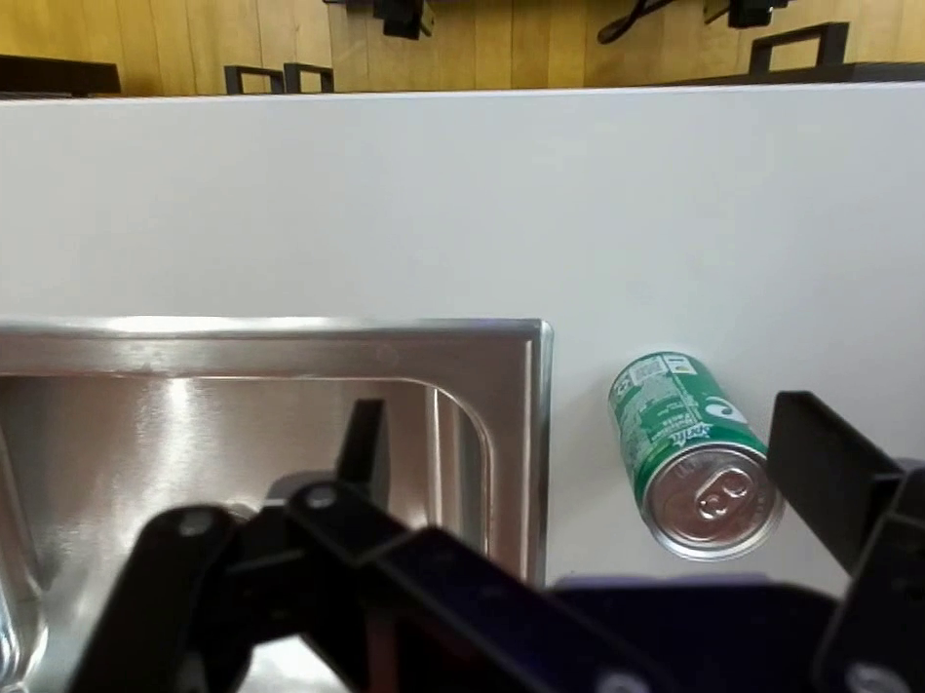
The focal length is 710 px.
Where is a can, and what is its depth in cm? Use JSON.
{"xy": [692, 446], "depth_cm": 27.6}
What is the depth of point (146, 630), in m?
0.087
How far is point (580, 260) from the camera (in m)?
0.356
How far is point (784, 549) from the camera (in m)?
0.400
